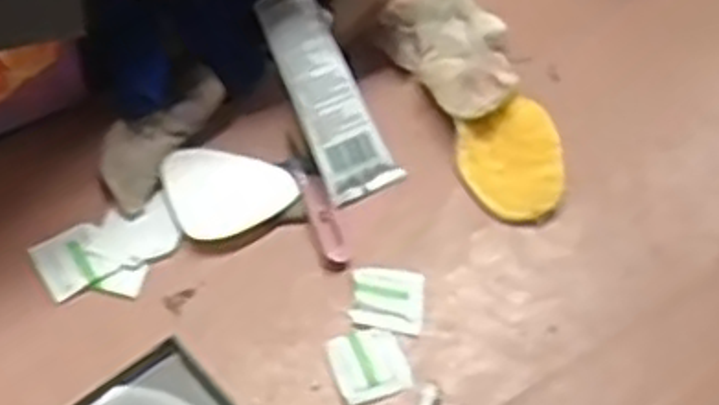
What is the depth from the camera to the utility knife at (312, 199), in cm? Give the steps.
Edges: (288, 131), (348, 266)
True size parallel to the image plane ≈ 9.4 cm
Size in the image = √((348 − 288)² + (266 − 131)²) = 148 px
Focal length ≈ 1030 px
Depth = focal length × true size ÷ size in the image = 1030 × 9.4 ÷ 148 = 65.4 cm
